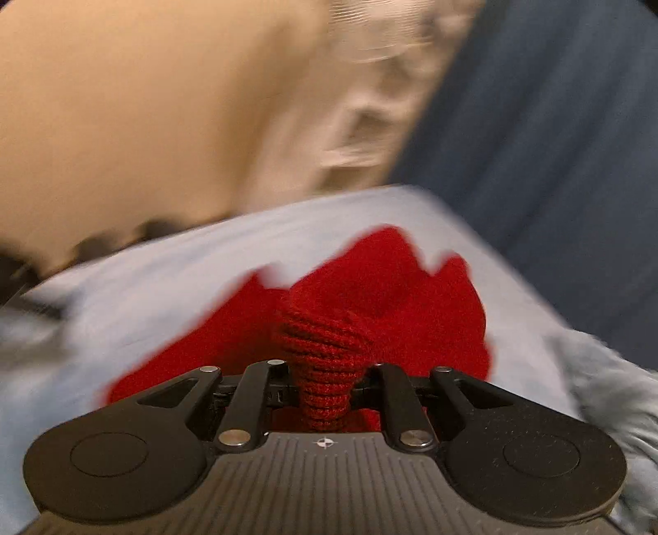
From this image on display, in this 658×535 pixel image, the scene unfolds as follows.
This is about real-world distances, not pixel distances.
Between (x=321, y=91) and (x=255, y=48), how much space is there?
257 mm

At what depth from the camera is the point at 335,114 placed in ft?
2.816

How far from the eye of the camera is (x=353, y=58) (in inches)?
28.66

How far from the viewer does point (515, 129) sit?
945mm

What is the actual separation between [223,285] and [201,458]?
286 millimetres

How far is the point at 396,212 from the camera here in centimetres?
78.8

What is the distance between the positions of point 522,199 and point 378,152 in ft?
2.063

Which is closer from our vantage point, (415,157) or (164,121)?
(164,121)

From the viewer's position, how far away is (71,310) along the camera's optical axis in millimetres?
198

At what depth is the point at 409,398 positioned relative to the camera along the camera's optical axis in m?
0.075

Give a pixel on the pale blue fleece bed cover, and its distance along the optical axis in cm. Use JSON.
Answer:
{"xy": [164, 280], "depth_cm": 28.2}

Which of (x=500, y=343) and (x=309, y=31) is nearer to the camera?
(x=500, y=343)

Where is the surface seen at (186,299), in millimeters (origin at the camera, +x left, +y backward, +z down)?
(141, -281, 20)

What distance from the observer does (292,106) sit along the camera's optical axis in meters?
0.744

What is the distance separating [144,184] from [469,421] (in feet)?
2.912

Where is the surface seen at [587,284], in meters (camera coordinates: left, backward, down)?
(-1.071, -0.958, 0.024)

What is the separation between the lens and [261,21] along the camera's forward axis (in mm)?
587

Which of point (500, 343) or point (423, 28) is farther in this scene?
point (423, 28)

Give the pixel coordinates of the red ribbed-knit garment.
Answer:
(370, 288)
